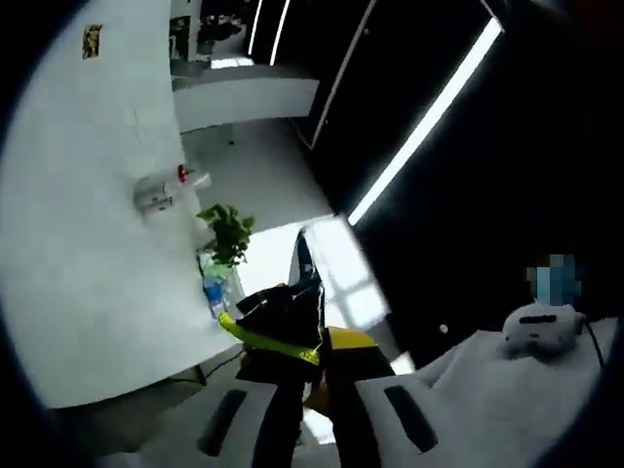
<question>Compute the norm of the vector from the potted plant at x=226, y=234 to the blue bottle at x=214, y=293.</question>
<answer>The distance is about 34.9 cm.</answer>
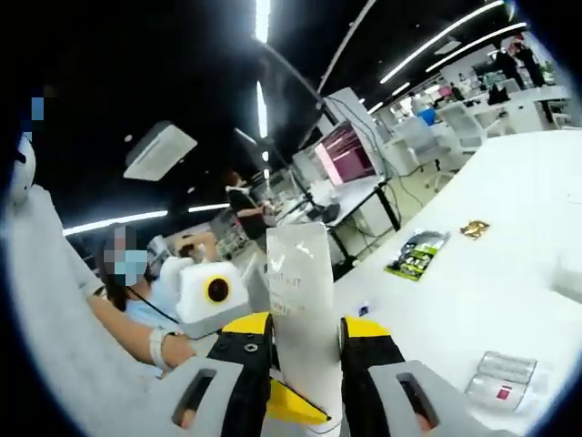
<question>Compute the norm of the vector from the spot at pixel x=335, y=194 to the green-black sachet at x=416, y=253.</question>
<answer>The distance is about 45.2 cm.</answer>
